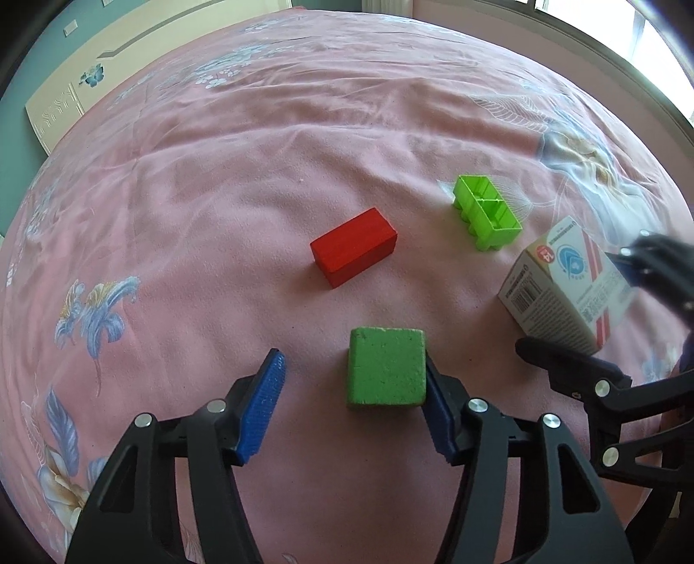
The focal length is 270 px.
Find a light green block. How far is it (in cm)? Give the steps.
Position in the image: (386, 371)
Edge pixels: (348, 366), (425, 366)
Span in pixels = 425 - 348 = 77 px
Real span ≈ 2.8 cm
Distance = focal length · real span / span in pixels = 270 · 2.8 / 77 = 9.8 cm
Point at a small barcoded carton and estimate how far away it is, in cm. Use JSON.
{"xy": [562, 290], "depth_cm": 8.2}
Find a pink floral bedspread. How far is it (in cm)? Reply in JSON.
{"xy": [157, 261], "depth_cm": 13.9}
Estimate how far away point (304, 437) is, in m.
0.10
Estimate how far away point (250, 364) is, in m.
0.12
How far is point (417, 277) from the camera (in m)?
0.14
